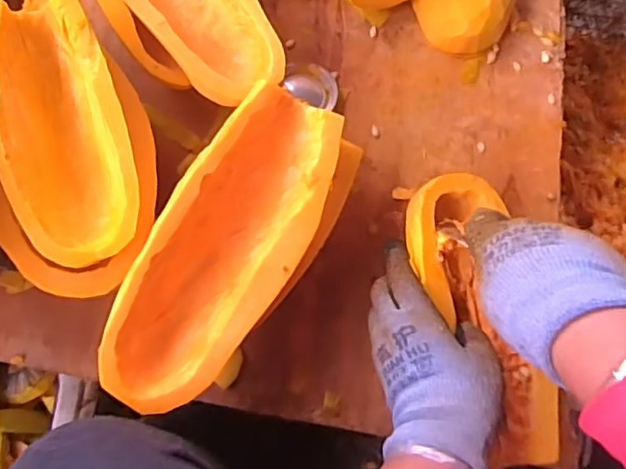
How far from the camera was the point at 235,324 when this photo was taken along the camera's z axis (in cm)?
41.9

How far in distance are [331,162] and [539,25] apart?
299mm

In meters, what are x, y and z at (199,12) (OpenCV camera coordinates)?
(-0.103, -0.200, 0.478)

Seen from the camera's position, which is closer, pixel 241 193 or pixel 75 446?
pixel 75 446

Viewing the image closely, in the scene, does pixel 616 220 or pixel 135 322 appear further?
pixel 616 220

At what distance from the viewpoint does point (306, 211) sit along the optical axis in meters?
0.43

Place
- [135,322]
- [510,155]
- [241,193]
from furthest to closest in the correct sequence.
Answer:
1. [510,155]
2. [241,193]
3. [135,322]

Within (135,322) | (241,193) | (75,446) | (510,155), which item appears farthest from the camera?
(510,155)

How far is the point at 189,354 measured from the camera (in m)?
0.42

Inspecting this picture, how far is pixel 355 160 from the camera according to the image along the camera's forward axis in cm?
47.3

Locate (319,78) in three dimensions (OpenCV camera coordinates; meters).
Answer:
(0.003, -0.152, 0.538)

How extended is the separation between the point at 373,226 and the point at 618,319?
0.734 feet

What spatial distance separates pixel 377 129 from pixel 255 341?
22.0cm

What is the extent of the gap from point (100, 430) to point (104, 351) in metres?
0.05

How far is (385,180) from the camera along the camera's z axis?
0.54 m

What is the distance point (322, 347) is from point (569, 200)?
1.145ft

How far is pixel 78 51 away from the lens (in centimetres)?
40.2

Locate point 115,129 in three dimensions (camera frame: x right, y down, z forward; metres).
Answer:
(-0.148, -0.078, 0.399)

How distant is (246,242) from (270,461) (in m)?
0.39

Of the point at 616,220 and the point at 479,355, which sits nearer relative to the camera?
the point at 479,355

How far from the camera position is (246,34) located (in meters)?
0.47

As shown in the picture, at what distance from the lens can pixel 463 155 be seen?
1.800 ft

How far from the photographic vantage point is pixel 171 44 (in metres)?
0.43
